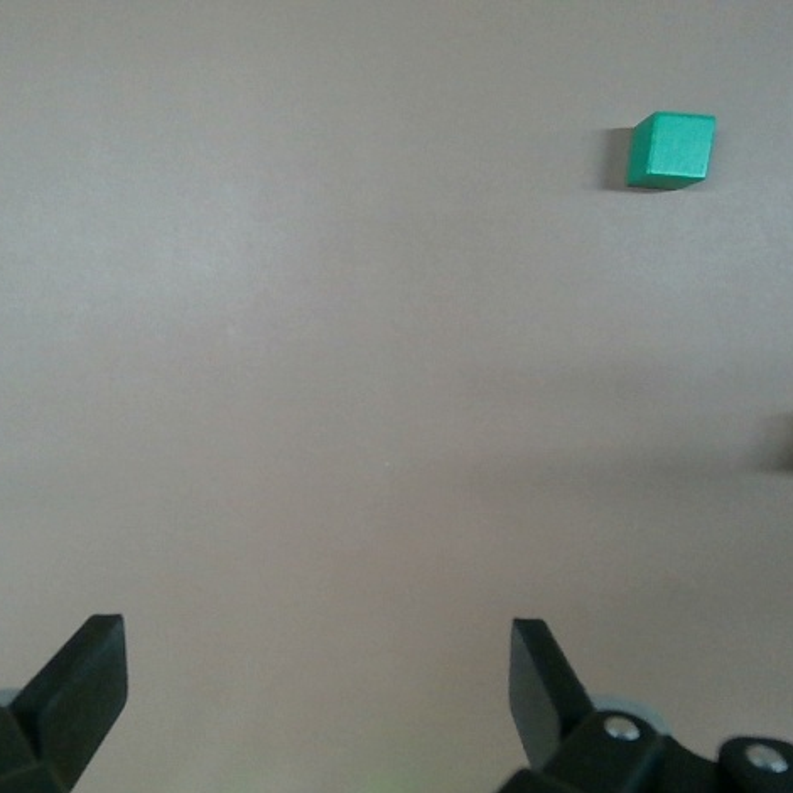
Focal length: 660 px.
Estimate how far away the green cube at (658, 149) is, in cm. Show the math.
Real size ≈ 6.0 cm
Edge pixels: (631, 147), (708, 153)
Apparent size = √((708 - 631)² + (153 - 147)²) = 77 px
Depth = focal length × real size / apparent size = 660 × 6.0 / 77 = 51.4 cm
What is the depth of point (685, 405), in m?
0.604
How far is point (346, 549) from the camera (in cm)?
64.3
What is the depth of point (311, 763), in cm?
68.4
